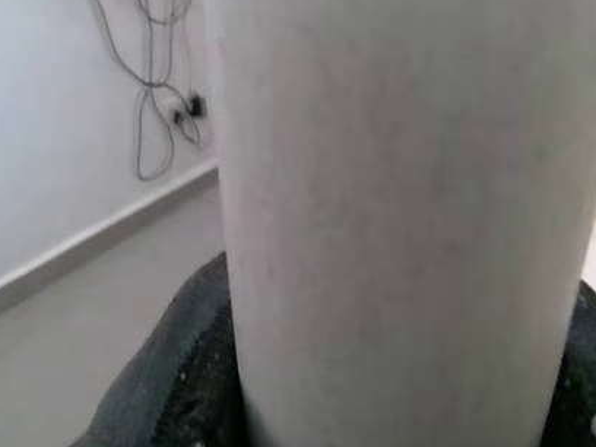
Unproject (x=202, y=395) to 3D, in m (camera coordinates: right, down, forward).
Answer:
(-0.010, 0.018, 0.064)

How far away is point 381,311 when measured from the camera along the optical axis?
54mm

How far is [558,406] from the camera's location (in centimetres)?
6.5

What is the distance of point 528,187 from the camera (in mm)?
54

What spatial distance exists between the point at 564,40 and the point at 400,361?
0.033m

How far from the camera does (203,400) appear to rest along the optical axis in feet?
0.207

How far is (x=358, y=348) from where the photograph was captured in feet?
0.182

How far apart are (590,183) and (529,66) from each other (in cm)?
1.4

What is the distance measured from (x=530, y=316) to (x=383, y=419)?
0.017 m

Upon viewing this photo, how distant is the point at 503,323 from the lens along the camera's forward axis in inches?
2.16

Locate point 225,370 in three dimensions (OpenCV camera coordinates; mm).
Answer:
(-8, 16, 67)

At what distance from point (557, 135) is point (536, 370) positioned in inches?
0.93

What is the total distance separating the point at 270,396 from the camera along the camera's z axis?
6.3 cm

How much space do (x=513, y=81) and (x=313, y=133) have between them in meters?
0.019

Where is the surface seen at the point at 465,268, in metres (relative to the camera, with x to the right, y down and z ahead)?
(0.015, 0.004, 0.053)

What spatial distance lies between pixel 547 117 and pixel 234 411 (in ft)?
0.147

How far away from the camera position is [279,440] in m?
0.064

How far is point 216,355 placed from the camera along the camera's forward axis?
0.068 meters
